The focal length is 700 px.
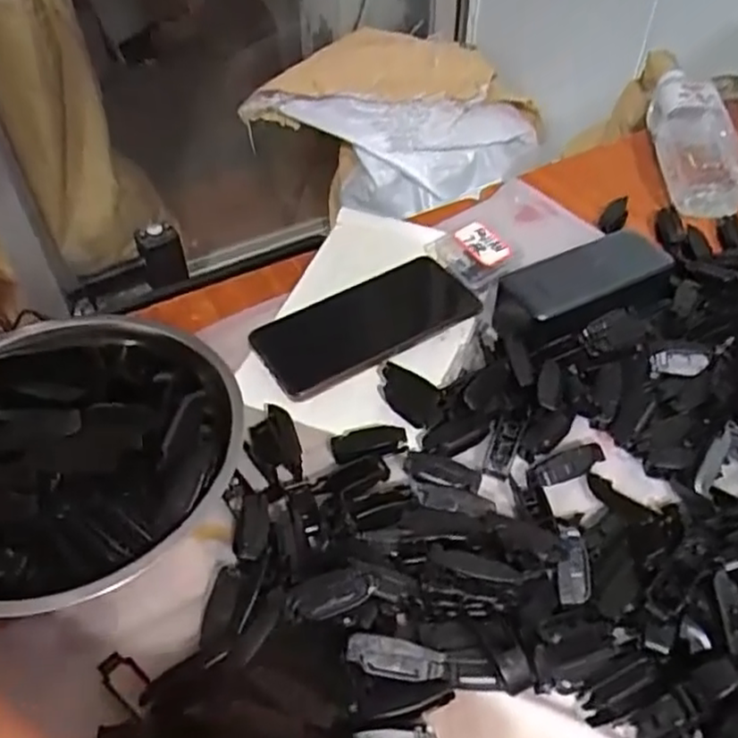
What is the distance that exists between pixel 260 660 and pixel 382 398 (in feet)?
0.661

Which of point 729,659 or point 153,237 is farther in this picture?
point 153,237

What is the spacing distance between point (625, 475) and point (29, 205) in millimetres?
1148

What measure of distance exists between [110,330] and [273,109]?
799 mm

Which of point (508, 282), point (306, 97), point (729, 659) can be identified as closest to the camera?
point (729, 659)

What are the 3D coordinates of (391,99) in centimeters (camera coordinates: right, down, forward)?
(3.6, -42.7, 109.8)

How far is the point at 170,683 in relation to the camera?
34.7 cm

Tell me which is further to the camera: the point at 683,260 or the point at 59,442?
the point at 683,260

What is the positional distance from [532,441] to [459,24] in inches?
40.94

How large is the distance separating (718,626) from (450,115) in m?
0.940

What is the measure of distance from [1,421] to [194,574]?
0.486ft

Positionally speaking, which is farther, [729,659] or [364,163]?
[364,163]

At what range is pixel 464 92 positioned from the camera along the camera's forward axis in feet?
3.586

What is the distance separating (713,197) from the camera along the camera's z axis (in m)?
0.597

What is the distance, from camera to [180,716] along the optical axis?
34.2cm

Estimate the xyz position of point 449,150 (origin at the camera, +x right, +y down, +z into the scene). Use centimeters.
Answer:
(13.2, -35.7, 113.1)

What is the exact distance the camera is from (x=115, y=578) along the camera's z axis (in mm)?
346

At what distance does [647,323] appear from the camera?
1.625ft

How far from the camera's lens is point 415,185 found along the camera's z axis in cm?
112.8

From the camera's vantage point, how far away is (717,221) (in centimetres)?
60.1

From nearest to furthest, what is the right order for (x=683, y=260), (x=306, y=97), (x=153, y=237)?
(x=683, y=260)
(x=306, y=97)
(x=153, y=237)

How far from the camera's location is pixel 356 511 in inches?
16.43

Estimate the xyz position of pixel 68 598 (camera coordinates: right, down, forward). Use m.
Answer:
(-0.146, 0.111, 0.340)
